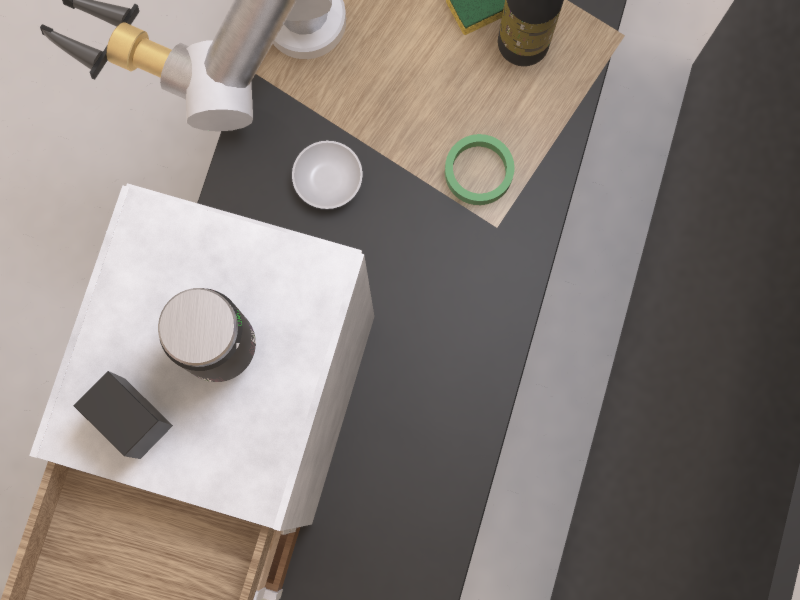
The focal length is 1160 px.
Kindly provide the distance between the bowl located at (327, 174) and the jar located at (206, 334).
0.62 m.
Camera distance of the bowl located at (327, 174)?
1.66 m.
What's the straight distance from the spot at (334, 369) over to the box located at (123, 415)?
0.24 m.
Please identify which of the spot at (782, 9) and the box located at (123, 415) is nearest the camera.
The box located at (123, 415).
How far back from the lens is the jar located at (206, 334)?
1.08 m.
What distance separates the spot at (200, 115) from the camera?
1.56 m.
